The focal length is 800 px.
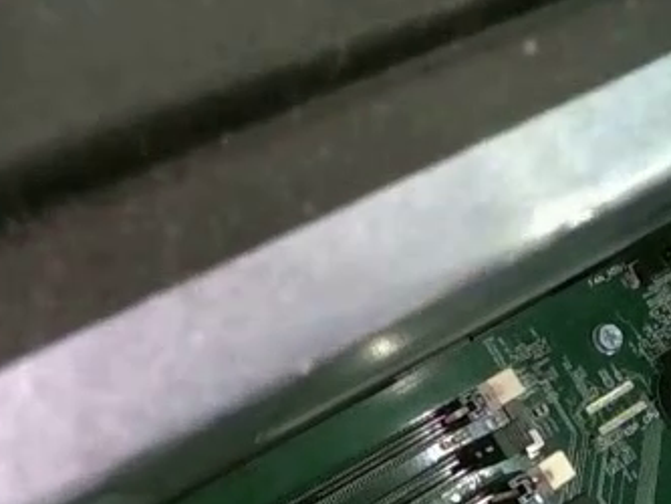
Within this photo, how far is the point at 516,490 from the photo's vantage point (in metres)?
0.171

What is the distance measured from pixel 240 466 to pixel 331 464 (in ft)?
0.065

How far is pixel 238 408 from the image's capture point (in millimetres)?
29

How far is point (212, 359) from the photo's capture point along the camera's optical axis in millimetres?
29

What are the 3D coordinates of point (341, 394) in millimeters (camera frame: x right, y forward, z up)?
(1, 171, -31)

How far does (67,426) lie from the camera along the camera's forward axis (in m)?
0.027

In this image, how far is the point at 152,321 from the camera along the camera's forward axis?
29 millimetres

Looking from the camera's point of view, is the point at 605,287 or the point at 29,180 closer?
the point at 29,180

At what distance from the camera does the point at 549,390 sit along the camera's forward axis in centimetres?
19.1

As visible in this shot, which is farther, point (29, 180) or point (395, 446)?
point (395, 446)

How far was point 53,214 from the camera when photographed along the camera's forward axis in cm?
2.9

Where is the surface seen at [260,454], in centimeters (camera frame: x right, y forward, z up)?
(-1.6, 17.1, -4.4)

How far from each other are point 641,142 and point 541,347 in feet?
0.544

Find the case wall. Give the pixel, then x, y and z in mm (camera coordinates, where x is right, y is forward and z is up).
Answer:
(319,277), at (-1, 30, -1)

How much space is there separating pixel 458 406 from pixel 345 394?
0.027 meters

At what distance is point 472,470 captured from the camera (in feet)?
0.574

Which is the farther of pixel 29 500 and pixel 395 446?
pixel 395 446

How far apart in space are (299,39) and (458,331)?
0.508ft
